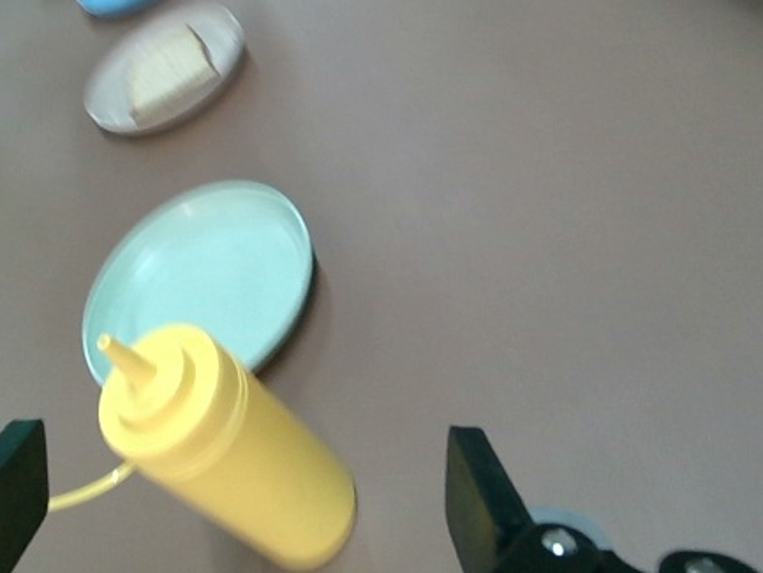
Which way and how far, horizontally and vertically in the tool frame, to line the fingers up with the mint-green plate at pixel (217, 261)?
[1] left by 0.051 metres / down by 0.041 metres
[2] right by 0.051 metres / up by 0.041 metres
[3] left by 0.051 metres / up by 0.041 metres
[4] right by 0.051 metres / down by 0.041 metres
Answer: [1] left by 0.051 metres / down by 0.041 metres
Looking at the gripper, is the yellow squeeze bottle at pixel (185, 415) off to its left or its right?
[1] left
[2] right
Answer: [1] left
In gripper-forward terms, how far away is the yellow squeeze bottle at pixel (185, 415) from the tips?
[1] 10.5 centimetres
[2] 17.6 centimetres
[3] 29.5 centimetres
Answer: [1] 10.5 centimetres
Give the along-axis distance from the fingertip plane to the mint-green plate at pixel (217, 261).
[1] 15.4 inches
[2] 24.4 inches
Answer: [1] 15.4 inches
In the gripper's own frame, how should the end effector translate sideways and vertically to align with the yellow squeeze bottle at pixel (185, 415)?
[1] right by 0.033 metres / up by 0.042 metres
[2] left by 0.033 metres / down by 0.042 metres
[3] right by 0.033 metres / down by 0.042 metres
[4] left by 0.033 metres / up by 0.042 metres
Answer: [2] left by 0.033 metres / down by 0.042 metres
